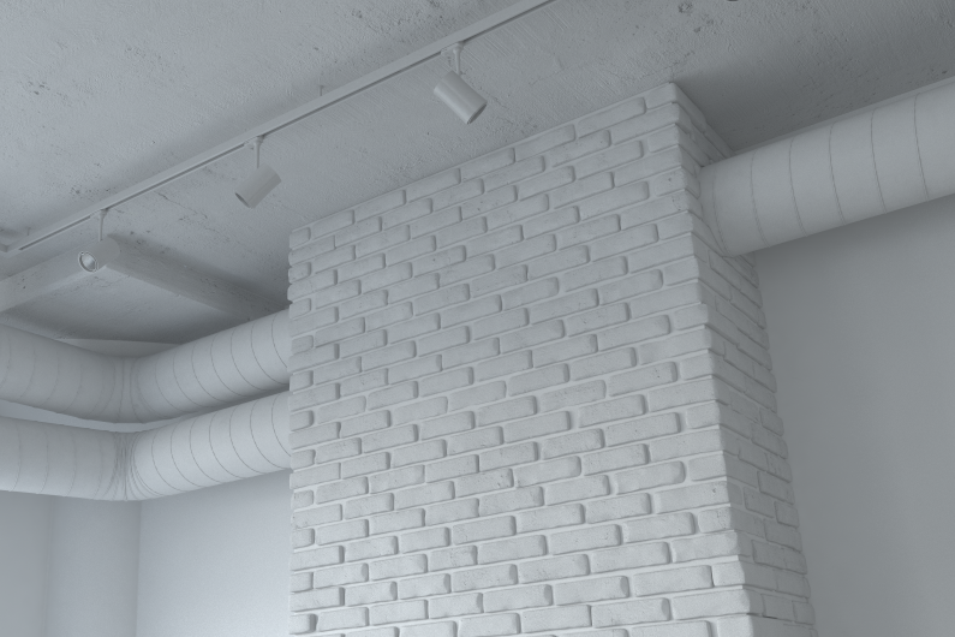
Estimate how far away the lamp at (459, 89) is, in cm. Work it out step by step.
Edges: (442, 49), (472, 121)
Real size ~ 22.3 cm
Size in the image = sqrt((472 - 442)**2 + (121 - 49)**2) = 78 px
Focal length ~ 1070 px
Distance = focal length * real size / size in the image = 1070 * 22.3 / 78 = 305.9 cm
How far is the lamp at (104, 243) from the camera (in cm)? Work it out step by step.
Edges: (107, 211), (80, 267)
Real size ~ 23.0 cm
Size in the image = sqrt((107 - 80)**2 + (267 - 211)**2) = 62 px
Distance = focal length * real size / size in the image = 1070 * 23.0 / 62 = 396.9 cm
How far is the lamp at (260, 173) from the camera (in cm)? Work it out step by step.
Edges: (264, 135), (241, 201)
Real size ~ 22.8 cm
Size in the image = sqrt((264 - 241)**2 + (201 - 135)**2) = 70 px
Distance = focal length * real size / size in the image = 1070 * 22.8 / 70 = 348.5 cm
